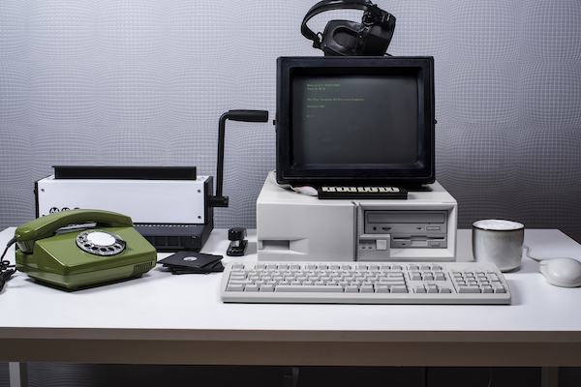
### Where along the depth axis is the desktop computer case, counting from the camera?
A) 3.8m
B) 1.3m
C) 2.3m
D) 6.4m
B) 1.3m

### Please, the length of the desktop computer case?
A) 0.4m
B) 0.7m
A) 0.4m

